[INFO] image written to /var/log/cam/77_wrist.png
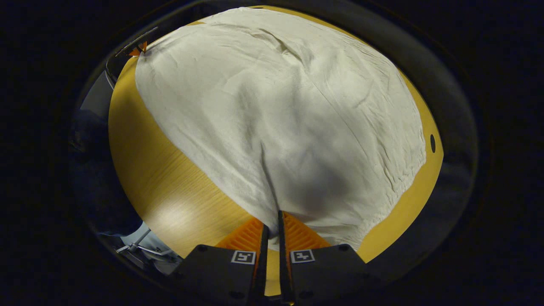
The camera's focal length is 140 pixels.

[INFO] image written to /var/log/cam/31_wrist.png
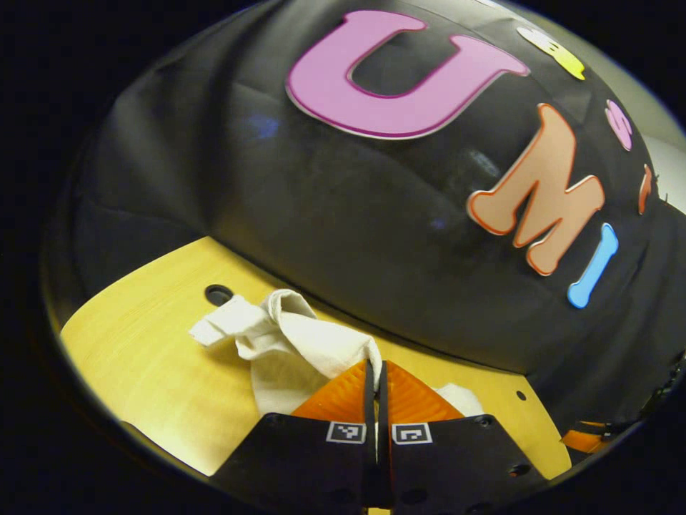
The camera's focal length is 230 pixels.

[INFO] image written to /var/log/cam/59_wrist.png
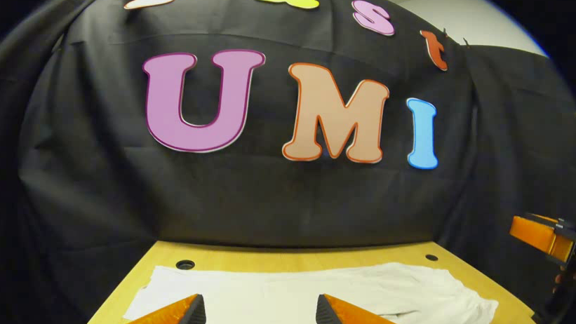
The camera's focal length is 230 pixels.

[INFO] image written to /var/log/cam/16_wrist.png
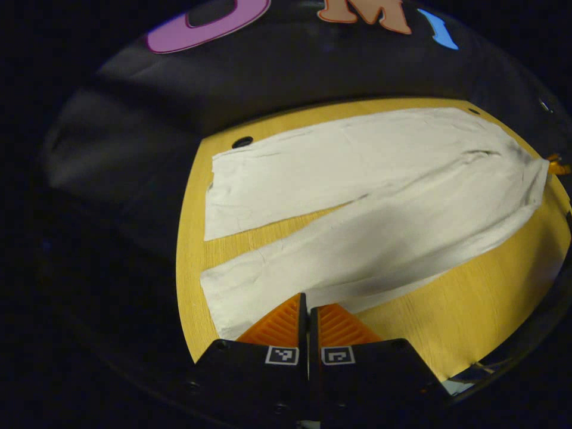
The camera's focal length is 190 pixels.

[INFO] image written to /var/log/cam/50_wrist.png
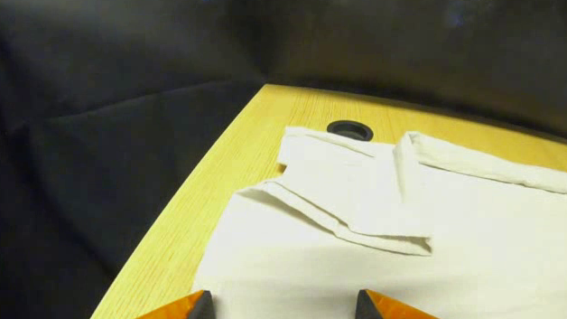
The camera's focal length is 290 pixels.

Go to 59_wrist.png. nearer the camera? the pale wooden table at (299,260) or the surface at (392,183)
pale wooden table at (299,260)
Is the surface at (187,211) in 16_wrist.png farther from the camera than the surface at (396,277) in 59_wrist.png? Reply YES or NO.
NO
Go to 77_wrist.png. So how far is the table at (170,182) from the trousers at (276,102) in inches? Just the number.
6.4
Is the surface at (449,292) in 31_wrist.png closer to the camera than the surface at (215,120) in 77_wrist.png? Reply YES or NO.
NO
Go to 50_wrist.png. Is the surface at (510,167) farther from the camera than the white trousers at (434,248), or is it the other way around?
surface at (510,167)
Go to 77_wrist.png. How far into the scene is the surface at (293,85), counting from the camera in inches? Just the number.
5.1
